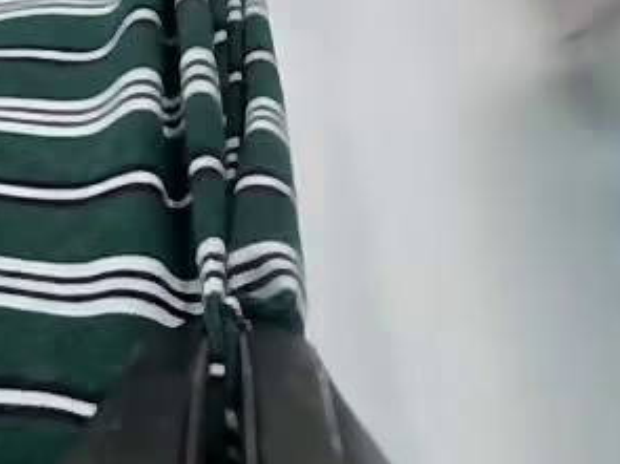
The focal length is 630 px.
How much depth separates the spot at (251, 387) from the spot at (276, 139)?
I'd say 3.8 centimeters.
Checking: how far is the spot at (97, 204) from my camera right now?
Roughly 11.3 centimeters.
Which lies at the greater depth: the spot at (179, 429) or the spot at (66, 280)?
The spot at (66, 280), it's more distant.
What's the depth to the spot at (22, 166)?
About 12.4 centimeters from the camera.
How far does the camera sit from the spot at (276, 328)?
8.4 centimeters or so.
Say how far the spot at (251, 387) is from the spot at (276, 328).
1.3 centimeters
